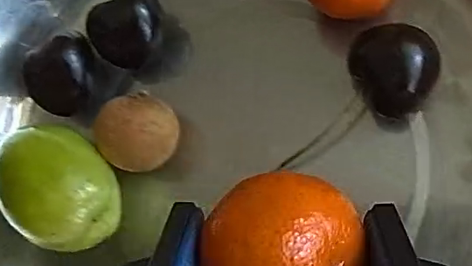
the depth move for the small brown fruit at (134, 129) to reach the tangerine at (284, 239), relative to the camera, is closer
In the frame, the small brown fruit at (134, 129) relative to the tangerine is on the left.
